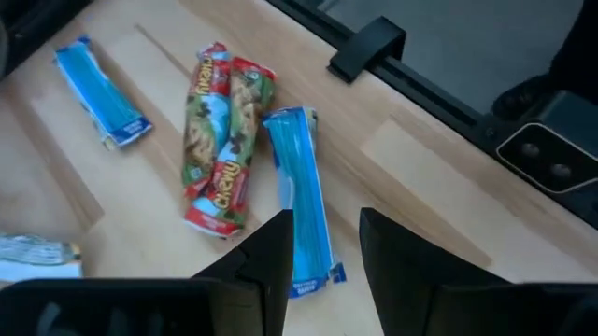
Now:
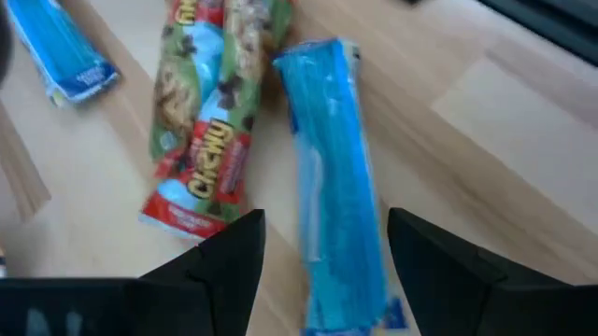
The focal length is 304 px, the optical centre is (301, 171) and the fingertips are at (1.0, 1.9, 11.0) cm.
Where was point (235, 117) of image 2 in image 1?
[241, 158]
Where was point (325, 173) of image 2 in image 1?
[295, 191]
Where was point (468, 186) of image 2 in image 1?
[380, 195]
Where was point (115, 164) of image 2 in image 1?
[152, 189]
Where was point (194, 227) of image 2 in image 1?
[216, 227]
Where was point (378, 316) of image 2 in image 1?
[329, 274]
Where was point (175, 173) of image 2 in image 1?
[201, 193]
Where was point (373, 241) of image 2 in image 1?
[323, 229]
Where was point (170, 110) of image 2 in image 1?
[197, 154]
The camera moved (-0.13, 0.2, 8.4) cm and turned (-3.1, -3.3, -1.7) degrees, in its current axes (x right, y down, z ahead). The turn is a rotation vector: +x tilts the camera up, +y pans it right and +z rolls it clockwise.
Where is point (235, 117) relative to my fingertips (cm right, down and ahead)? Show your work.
Same point in image 1: (241, 158)
Lens distortion: small
With the camera's turn undone = (241, 158) rotated by (3.1, 3.3, 1.7) degrees = (259, 140)
Parallax in x = 259 - 235 = 24 px
Pixels from centre = 259 - 301 = -42 px
Depth = (focal length · move right - pixels from centre · move ahead) / parallax = (304 · (-0.13) - (-42) · 8.4) / 24 = (-39.52 - (-352.8)) / 24 = 313.28 / 24 = 13.1 cm
Right of the camera = (x - centre x) · depth / focal length = (235 - 301) · 13.1 / 304 = -2.8 cm
Down from the camera = (y - centre y) · depth / focal length = (117 - 171) · 13.1 / 304 = -2.3 cm
From the fingertips = (right, down, depth) - fingertips = (-2.8, -2.3, 13.1) - (1.0, 1.9, 11.0) = (-3.8, -4.2, 2.1) cm
Between the fingers? no
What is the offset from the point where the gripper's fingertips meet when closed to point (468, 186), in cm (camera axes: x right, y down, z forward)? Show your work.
Same point in image 1: (380, 195)
Lens distortion: small
With the camera's turn undone = (380, 195) rotated by (3.1, 3.3, 1.7) degrees = (398, 181)
Parallax in x = 398 - 468 = -70 px
Pixels from centre = 398 - 301 = 97 px
Depth = (focal length · move right - pixels from centre · move ahead) / parallax = (304 · (-0.13) - 97 · 8.4) / (-70) = (-39.52 - 814.8) / (-70) = -854.32 / (-70) = 12.2 cm
Right of the camera = (x - centre x) · depth / focal length = (468 - 301) · 12.2 / 304 = 6.7 cm
Down from the camera = (y - centre y) · depth / focal length = (186 - 171) · 12.2 / 304 = 0.6 cm
From the fingertips = (right, down, depth) - fingertips = (6.7, 0.6, 12.2) - (1.0, 1.9, 11.0) = (5.7, -1.3, 1.2) cm
Between the fingers? no
